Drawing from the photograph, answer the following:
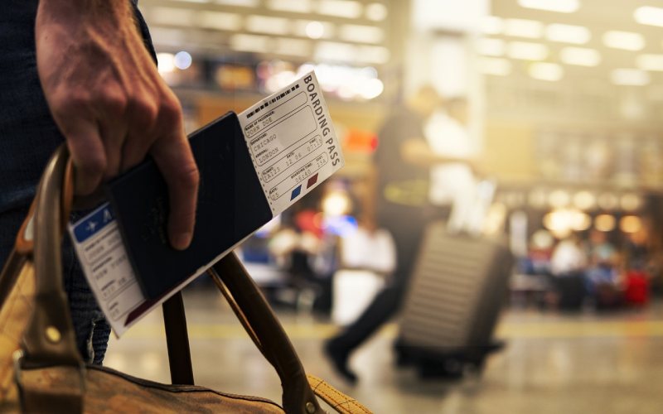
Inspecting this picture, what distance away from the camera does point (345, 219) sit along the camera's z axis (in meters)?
15.5

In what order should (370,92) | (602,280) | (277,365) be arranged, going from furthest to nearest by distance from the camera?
(370,92) > (602,280) > (277,365)

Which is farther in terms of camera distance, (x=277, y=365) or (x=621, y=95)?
(x=621, y=95)

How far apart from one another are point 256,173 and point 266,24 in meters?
16.3

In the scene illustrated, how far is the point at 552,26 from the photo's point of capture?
1409cm

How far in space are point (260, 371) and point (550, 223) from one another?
626 inches

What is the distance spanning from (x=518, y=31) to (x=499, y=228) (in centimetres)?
475

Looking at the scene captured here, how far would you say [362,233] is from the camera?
994 centimetres

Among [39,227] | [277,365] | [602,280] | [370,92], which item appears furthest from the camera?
[370,92]

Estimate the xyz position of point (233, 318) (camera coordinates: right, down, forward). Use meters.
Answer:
(-1.05, 1.19, 7.80)

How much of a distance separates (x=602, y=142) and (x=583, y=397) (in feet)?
52.7

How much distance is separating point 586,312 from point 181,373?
1197 centimetres

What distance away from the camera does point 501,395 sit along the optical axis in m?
3.81

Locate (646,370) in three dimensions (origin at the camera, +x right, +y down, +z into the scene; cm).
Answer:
(208, 108, 483)

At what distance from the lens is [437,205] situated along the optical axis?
5.15 m

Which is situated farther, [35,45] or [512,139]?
[512,139]

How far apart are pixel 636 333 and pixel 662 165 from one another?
1350 centimetres

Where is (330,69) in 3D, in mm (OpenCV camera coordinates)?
(-28, -3109, 16453)

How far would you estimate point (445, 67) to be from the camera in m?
8.04

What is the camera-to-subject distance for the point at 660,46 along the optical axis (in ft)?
50.1

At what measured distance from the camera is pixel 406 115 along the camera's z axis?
435 centimetres

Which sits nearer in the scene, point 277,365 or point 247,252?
point 277,365

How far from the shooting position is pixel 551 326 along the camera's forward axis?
8.53 metres
